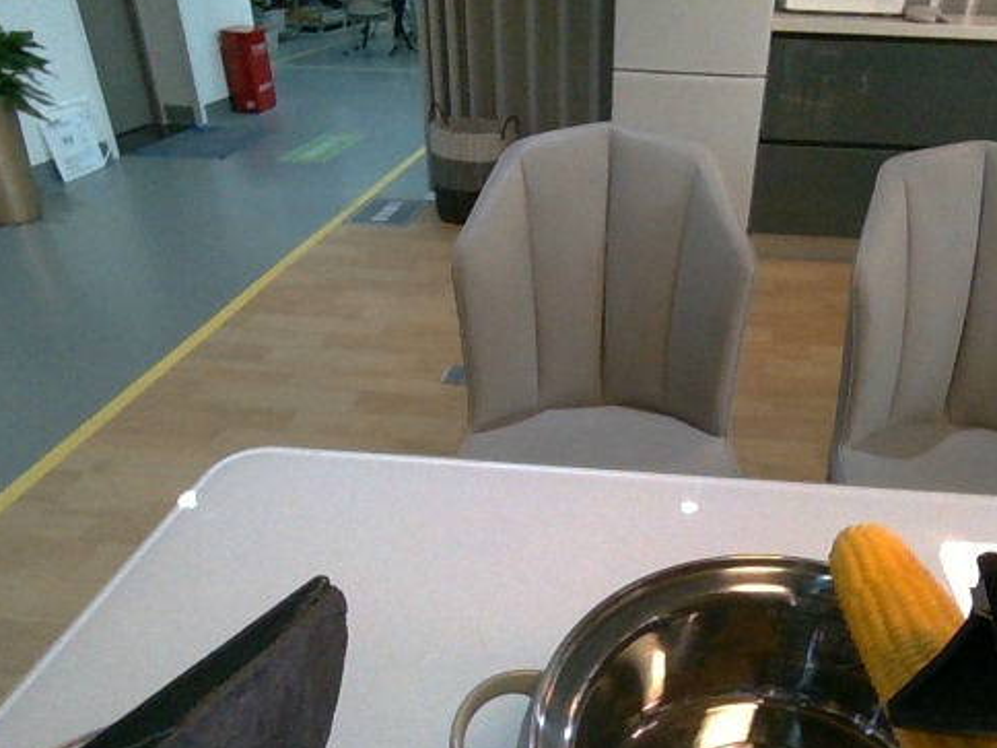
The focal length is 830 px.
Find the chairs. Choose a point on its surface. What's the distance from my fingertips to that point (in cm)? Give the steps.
Where the fingertips would meet: at (675, 615), depth ≈ 10.2 cm
Chairs: at (608, 295), depth ≈ 144.0 cm
Ahead = object depth - fingertip depth = 144.0 - 10.2 = 133.8 cm
Right of the fingertips ≈ 0.0 cm
Down from the fingertips ≈ -27.7 cm
Distance = √(ahead² + right² + down²) = √(133.8² + 0.0² + (-27.7)²) = 136.6 cm
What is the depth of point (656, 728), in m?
0.43
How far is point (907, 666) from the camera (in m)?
0.30
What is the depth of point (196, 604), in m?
0.63
